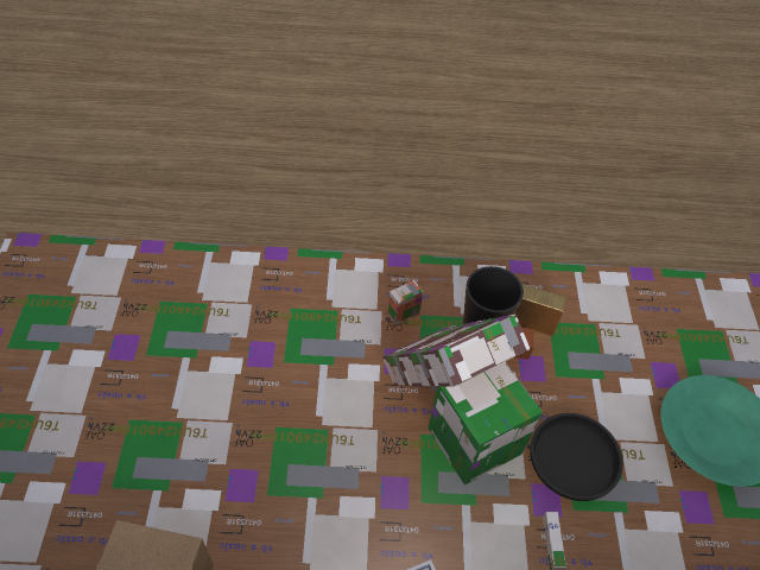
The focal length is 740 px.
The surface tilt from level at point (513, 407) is 0 degrees.
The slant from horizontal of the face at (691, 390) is 27 degrees.
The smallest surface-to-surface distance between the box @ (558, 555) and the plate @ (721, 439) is 16.8 centimeters.
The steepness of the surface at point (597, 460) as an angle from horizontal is 0 degrees.
